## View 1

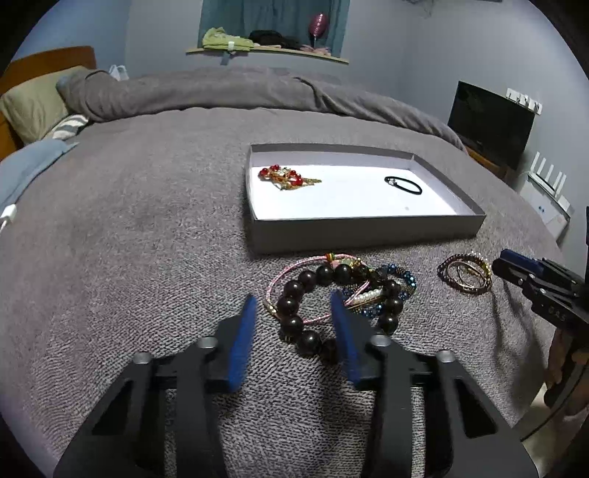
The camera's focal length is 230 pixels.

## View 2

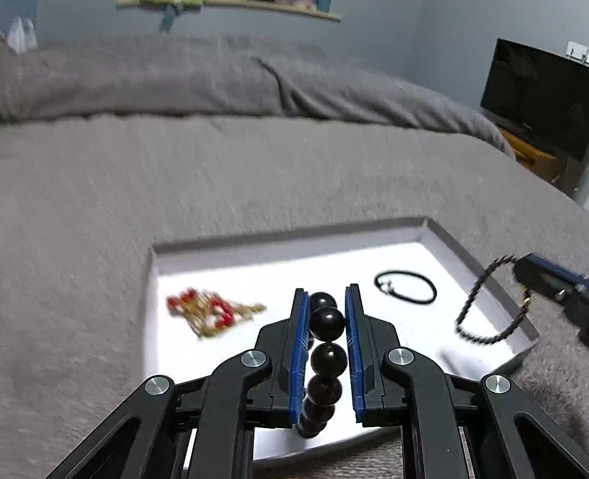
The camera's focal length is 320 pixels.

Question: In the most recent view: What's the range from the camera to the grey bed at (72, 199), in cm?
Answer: About 34.4 centimeters from the camera.

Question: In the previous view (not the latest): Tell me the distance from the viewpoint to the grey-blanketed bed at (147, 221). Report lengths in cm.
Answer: 20.3 centimeters.

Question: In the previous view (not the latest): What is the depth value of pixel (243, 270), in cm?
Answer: Close to 17.2 centimeters.

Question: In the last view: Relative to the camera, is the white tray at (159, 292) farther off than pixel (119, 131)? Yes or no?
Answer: no

